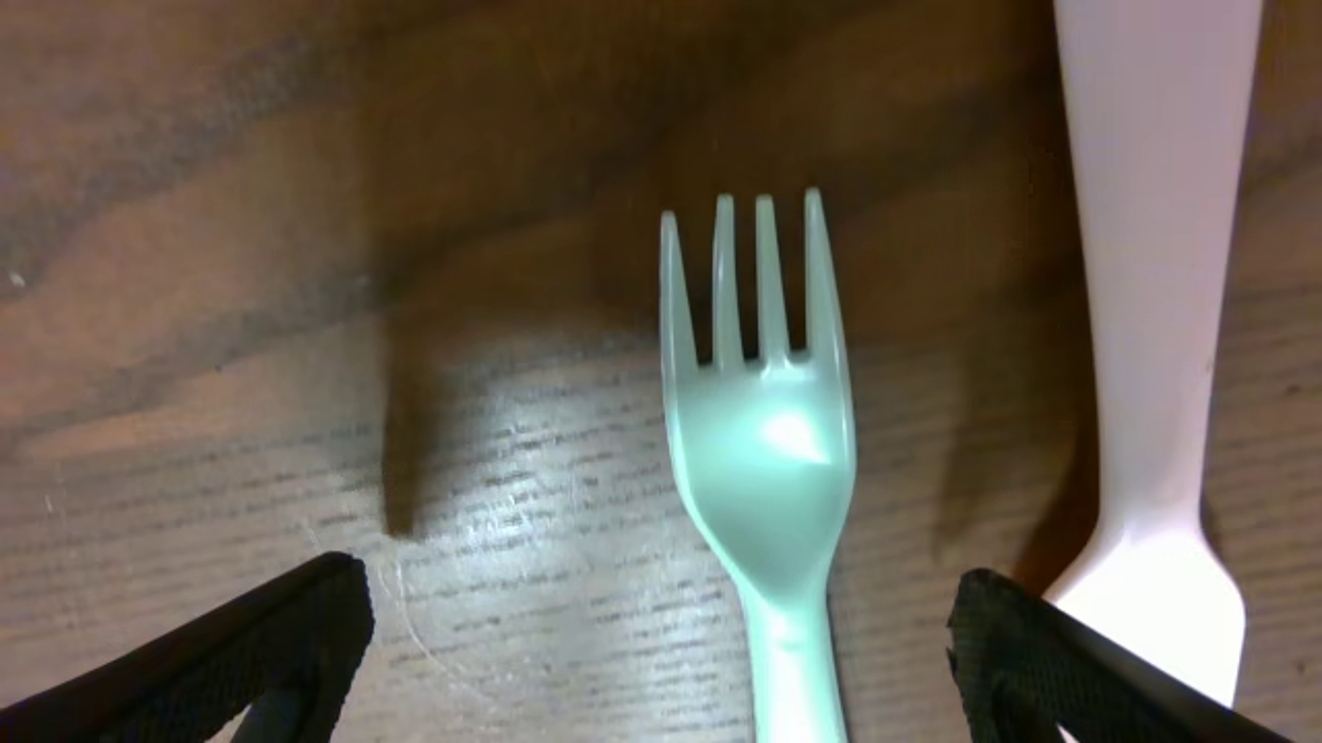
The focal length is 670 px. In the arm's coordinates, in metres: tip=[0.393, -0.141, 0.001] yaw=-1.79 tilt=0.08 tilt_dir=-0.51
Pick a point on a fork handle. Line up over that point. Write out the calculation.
Fork handle: pixel (796, 690)
Going straight down, the gripper lands at: (652, 558)
Error right in the picture ≈ 0.024 m
Error up in the picture ≈ -0.023 m
Picture right, in the arm's axes = (cos(yaw), sin(yaw)) = (cos(-1.79), sin(-1.79)) = (-0.217, -0.976)
Picture up, in the arm's axes = (-sin(yaw), cos(yaw)) = (0.976, -0.217)
Move = error right × picture right + error up × picture up = 0.024 × (-0.217, -0.976) + (-0.023) × (0.976, -0.217) = (-0.028, -0.018) m
New position = tip + move = (0.393, -0.141) + (-0.028, -0.018) = (0.365, -0.159) m
Length of the move = √((-0.028)² + (-0.018)²) = 0.033 m
Lined up before the move (within 0.02 m)? 0.033 ≥ 0.02, so no
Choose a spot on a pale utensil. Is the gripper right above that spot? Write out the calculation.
Pale utensil: pixel (1153, 52)
Going straight down, the gripper lands at: (652, 558)
Error right in the picture ≈ 0.058 m
Error up in the picture ≈ 0.073 m
Picture right, in the arm's axes = (cos(yaw), sin(yaw)) = (cos(-1.79), sin(-1.79)) = (-0.217, -0.976)
Picture up, in the arm's axes = (-sin(yaw), cos(yaw)) = (0.976, -0.217)
Move = error right × picture right + error up × picture up = 0.058 × (-0.217, -0.976) + 0.073 × (0.976, -0.217) = (0.059, -0.072) m
New position = tip + move = (0.393, -0.141) + (0.059, -0.072) = (0.452, -0.213) m
Length of the move = √(0.059² + (-0.072)²) = 0.093 m
Lined up (within 0.02 m)? 0.093 ≥ 0.02, so no
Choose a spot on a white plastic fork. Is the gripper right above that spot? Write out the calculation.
White plastic fork: pixel (759, 413)
Going straight down, the gripper lands at: (652, 558)
Error right in the picture ≈ 0.015 m
Error up in the picture ≈ 0.027 m
Picture right, in the arm's axes = (cos(yaw), sin(yaw)) = (cos(-1.79), sin(-1.79)) = (-0.217, -0.976)
Picture up, in the arm's axes = (-sin(yaw), cos(yaw)) = (0.976, -0.217)
Move = error right × picture right + error up × picture up = 0.015 × (-0.217, -0.976) + 0.027 × (0.976, -0.217) = (0.023, -0.020) m
New position = tip + move = (0.393, -0.141) + (0.023, -0.020) = (0.416, -0.161) m
Length of the move = √(0.023² + (-0.020)²) = 0.030 m
Lined up (within 0.02 m)? 0.030 ≥ 0.02, so no
